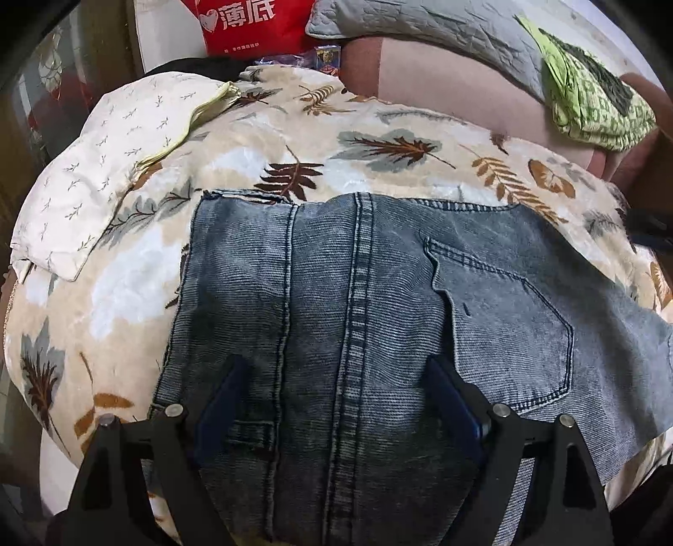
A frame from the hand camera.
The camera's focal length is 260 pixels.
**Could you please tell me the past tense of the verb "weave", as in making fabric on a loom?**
Wove

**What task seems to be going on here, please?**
A denim garment seems to be being folded or spread out.

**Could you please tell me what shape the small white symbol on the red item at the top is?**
A heart

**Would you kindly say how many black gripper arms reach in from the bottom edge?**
Two

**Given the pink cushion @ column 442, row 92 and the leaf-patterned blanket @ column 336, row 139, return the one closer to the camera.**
It looks like the leaf-patterned blanket is nearer.

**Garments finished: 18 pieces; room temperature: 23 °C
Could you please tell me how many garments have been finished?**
18 pieces

